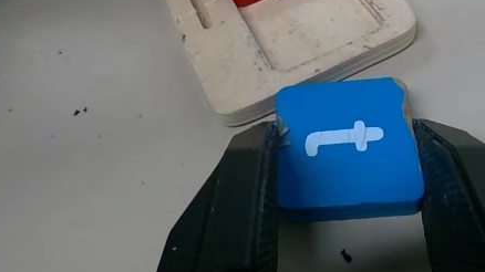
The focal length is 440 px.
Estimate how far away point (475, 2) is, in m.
0.122
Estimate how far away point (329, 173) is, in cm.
9.0
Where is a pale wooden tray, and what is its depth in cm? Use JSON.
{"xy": [323, 30], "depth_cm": 12.3}
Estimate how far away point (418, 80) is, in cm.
11.1
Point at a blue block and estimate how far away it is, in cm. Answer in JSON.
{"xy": [348, 153], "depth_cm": 9.2}
